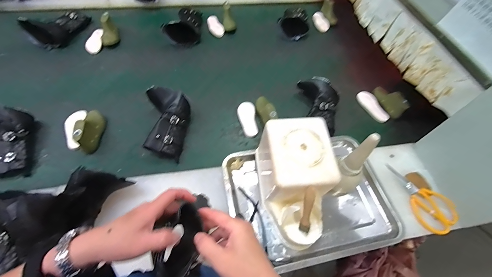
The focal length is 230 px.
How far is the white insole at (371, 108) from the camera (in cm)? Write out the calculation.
Opposite edges: (359, 91), (386, 122)
Physical size across the view ≈ 14.0 cm
Size in pixels = √((386 - 359)² + (122 - 91)²) = 41 px
Distance from the camera = focal length × physical size / size in pixels = 230 × 14.0 / 41 = 78.5 cm
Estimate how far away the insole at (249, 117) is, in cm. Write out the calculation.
Opposite edges: (244, 101), (250, 137)
Physical size across the view ≈ 11.9 cm
Size in pixels = √((250 - 244)² + (137 - 101)²) = 36 px
Distance from the camera = focal length × physical size / size in pixels = 230 × 11.9 / 36 = 76.0 cm
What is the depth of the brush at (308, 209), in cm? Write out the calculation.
Opposite edges: (311, 186), (303, 232)
Physical size across the view ≈ 9.2 cm
Size in pixels = √((311 - 303)² + (232 - 186)²) = 47 px
Distance from the camera = focal length × physical size / size in pixels = 230 × 9.2 / 47 = 45.0 cm
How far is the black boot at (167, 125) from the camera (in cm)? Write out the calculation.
Opposite edges: (169, 88), (165, 157)
Physical size across the view ≈ 20.6 cm
Size in pixels = √((169 - 165)² + (157 - 88)²) = 69 px
Distance from the camera = focal length × physical size / size in pixels = 230 × 20.6 / 69 = 68.7 cm
